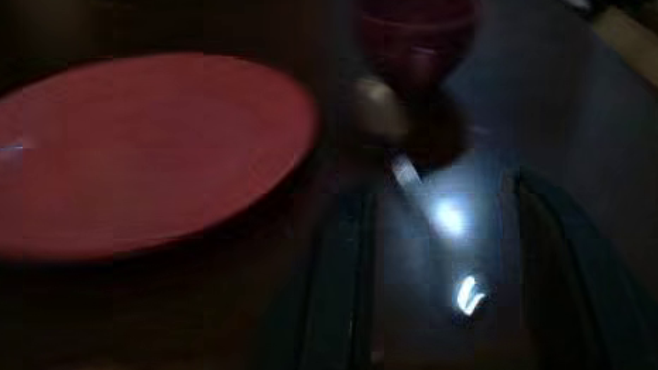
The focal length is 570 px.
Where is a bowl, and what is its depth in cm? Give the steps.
Position in the image: (429, 48)
Opposite edges: (359, 40), (472, 40)
Size in the image = 472 - 359 = 113 px
Actual size ≈ 7.9 cm
Distance from the camera = focal length × actual size / size in the image = 570 × 7.9 / 113 = 39.8 cm
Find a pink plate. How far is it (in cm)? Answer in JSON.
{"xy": [106, 160], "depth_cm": 32.5}
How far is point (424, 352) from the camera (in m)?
0.226
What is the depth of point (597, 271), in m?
0.079
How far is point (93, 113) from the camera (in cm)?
36.5
